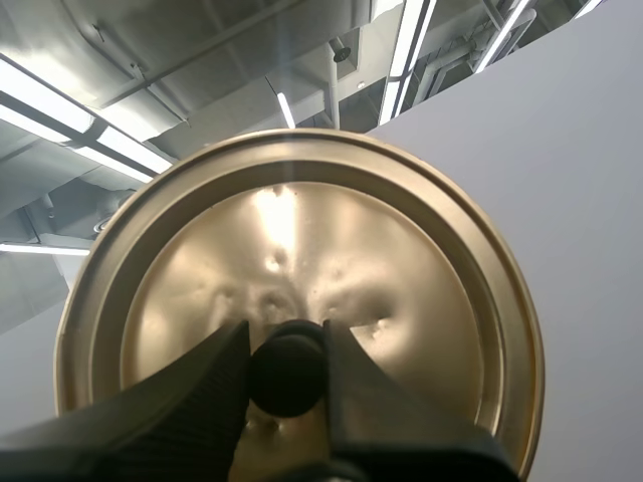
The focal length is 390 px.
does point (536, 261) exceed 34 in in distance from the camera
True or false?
False
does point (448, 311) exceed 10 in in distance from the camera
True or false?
False
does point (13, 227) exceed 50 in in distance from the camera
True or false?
True
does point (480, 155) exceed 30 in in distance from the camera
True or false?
False
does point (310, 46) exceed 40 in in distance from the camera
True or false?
True
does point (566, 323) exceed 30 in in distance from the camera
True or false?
False
